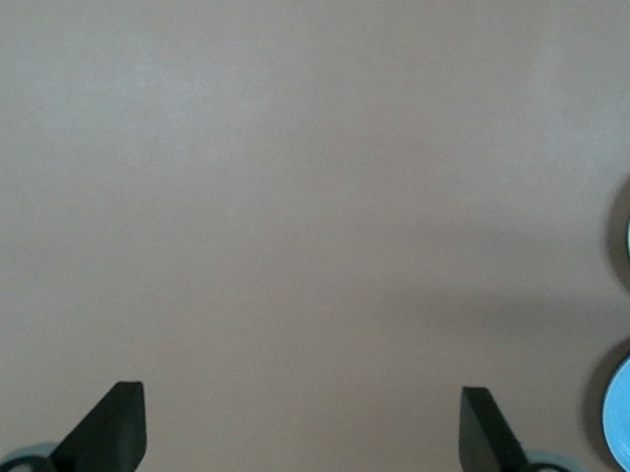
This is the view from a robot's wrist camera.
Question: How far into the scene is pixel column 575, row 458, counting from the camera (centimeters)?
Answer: around 65 centimeters

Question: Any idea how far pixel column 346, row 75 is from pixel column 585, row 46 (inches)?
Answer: around 11 inches

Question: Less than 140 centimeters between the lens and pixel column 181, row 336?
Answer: yep

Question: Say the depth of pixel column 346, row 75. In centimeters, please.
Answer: around 60 centimeters

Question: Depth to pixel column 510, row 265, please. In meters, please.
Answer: around 0.63 meters

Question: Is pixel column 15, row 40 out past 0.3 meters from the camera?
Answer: yep

